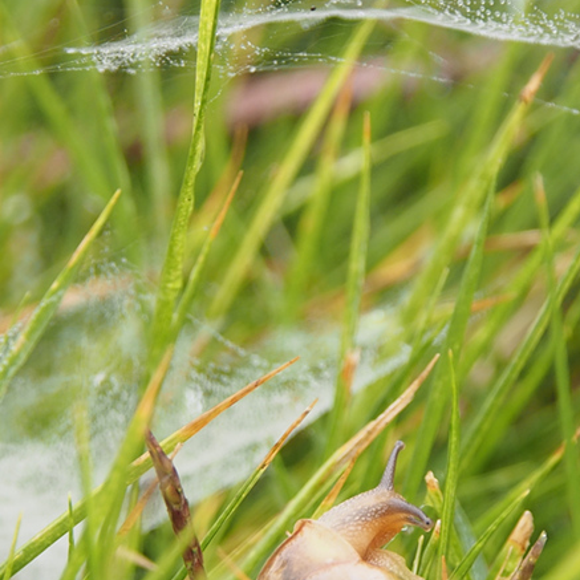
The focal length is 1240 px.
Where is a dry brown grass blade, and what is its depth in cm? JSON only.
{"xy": [181, 520], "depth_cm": 9.6}
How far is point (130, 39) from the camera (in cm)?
13.1
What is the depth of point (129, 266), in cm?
15.6
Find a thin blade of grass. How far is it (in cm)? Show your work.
Position in the image: (353, 291)
Endpoints: (329, 450), (366, 113)
Size in pixels = sqrt((366 - 329)**2 + (450 - 113)**2) = 339 px
Physical size ~ 3.7 cm
Distance from the camera = focal length * physical size / size in pixels = 1240 * 3.7 / 339 = 13.5 cm
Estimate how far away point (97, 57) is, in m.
0.131
